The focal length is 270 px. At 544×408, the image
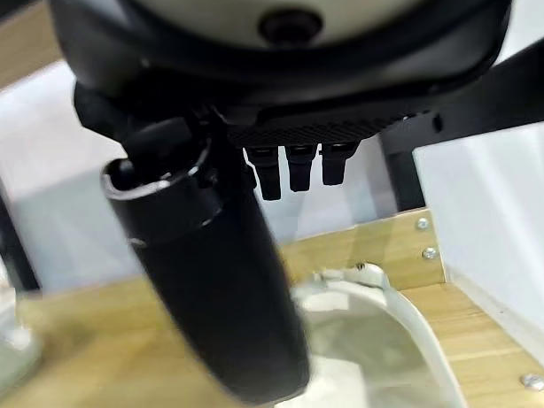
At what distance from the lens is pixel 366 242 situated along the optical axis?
0.26m

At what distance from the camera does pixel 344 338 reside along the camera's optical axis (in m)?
0.16

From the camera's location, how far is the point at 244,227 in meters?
0.07

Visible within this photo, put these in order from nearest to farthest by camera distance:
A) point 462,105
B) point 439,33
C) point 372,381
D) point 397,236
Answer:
point 439,33 → point 462,105 → point 372,381 → point 397,236

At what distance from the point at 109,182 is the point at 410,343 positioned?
15.0 cm

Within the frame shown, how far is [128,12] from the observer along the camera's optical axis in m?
0.04

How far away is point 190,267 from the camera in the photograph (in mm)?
64

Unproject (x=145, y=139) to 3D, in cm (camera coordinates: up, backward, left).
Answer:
(1.4, -5.9, 2.8)

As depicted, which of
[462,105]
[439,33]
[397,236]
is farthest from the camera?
[397,236]

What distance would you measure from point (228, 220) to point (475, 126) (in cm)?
8.8

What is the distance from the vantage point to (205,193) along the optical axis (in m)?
0.06

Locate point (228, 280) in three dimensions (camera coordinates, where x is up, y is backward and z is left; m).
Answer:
(-0.019, -0.067, 0.011)

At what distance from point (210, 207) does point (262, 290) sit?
2.8cm

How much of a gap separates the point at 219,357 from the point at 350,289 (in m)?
0.12

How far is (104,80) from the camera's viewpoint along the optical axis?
0.167 feet

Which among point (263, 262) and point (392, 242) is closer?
point (263, 262)

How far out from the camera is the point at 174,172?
0.199 feet

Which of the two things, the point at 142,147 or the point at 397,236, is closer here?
the point at 142,147

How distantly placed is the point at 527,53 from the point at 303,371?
0.347 ft

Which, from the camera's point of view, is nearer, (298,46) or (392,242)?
(298,46)

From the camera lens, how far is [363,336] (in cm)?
15.3

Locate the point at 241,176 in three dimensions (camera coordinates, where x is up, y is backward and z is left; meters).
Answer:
(0.007, -0.068, 0.008)
